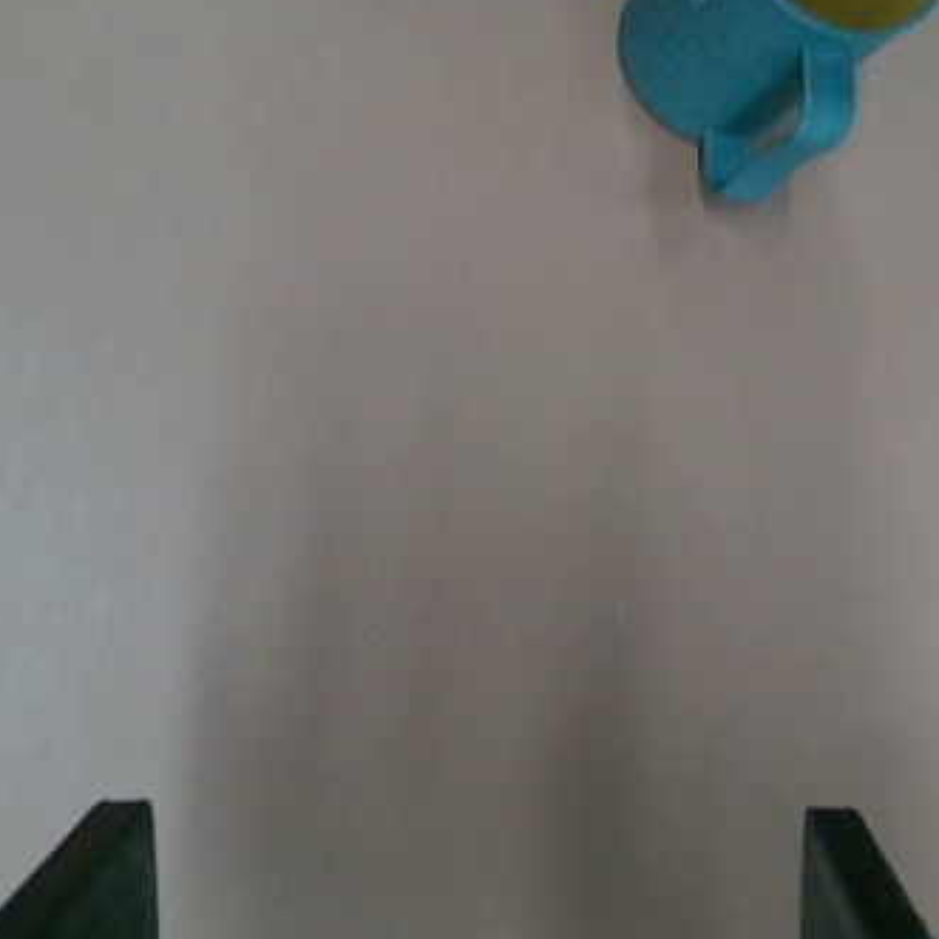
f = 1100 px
The gap from the gripper tips to the cup @ (744, 72) is around 0.271 m.
